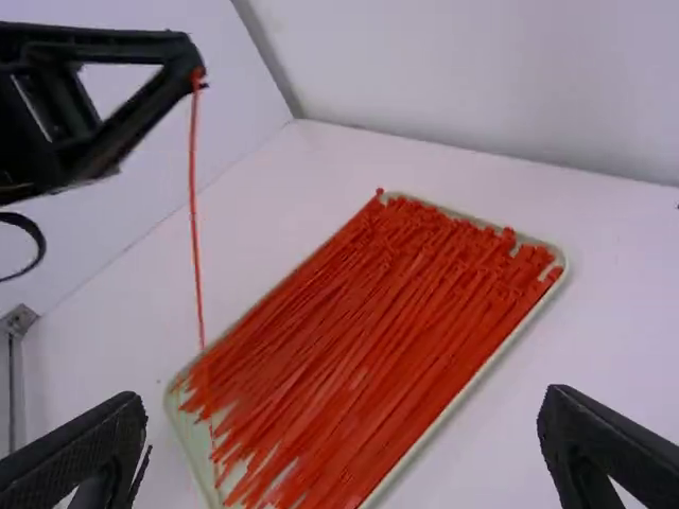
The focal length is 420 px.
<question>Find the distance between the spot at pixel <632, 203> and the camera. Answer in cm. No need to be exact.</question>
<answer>about 40 cm</answer>
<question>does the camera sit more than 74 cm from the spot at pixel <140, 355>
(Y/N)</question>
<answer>N</answer>
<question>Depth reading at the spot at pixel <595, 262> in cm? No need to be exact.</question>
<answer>about 37 cm</answer>
